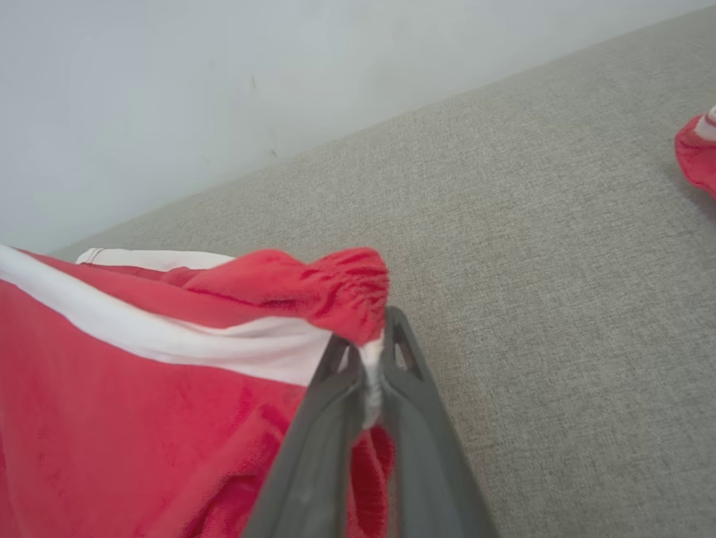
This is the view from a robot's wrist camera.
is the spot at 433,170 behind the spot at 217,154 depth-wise no
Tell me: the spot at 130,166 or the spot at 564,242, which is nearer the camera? the spot at 564,242
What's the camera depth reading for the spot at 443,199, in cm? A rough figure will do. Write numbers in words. twenty-two centimetres
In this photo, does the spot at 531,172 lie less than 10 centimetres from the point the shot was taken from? no
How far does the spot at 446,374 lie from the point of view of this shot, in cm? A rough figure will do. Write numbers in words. fifteen centimetres
